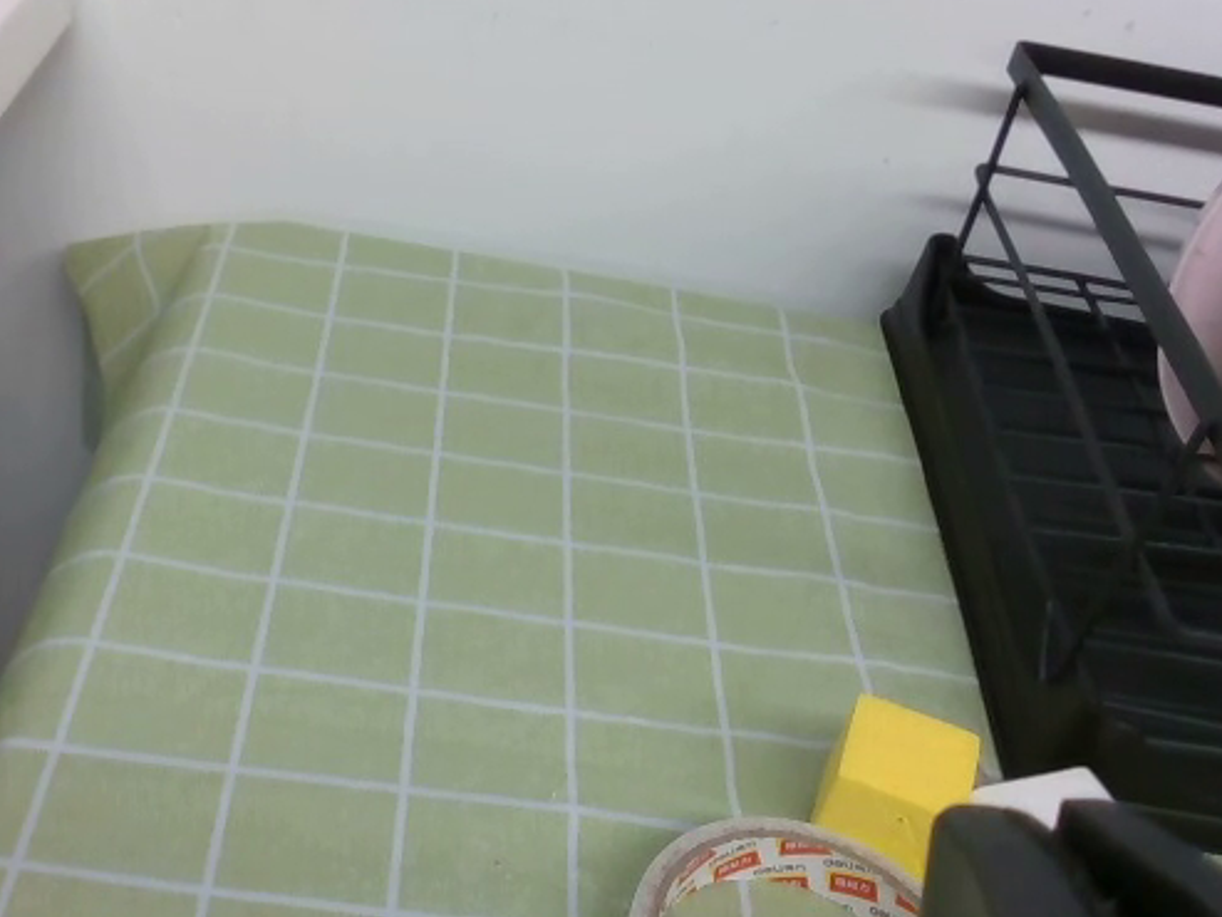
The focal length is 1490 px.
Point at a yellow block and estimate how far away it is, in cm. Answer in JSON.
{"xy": [901, 764], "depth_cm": 42.1}
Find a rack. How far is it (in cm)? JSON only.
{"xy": [995, 368], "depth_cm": 64.6}
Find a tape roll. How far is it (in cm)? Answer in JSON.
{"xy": [834, 868], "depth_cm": 42.1}
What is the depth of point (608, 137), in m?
0.677
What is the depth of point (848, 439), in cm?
61.1
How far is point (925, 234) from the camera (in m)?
0.695
